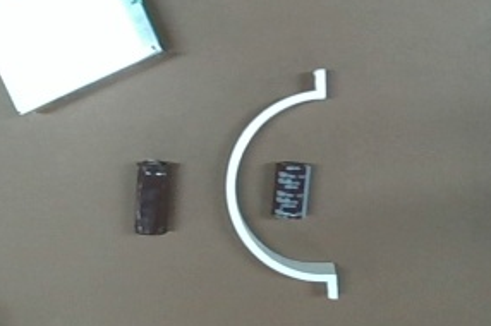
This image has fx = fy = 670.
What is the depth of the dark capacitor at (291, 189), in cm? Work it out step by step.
Actual size ≈ 4.8 cm
Endpoints: (289, 219), (293, 162)
Size in the image = √((293 - 289)² + (219 - 162)²) = 57 px
Distance = focal length · actual size / size in the image = 670 · 4.8 / 57 = 56.4 cm
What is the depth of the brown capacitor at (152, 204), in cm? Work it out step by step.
Actual size ≈ 6.5 cm
Endpoints: (151, 234), (156, 159)
Size in the image = √((156 - 151)² + (234 - 159)²) = 75 px
Distance = focal length · actual size / size in the image = 670 · 6.5 / 75 = 58.1 cm
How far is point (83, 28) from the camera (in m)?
0.541
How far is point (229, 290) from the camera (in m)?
0.606
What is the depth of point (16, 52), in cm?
54.2
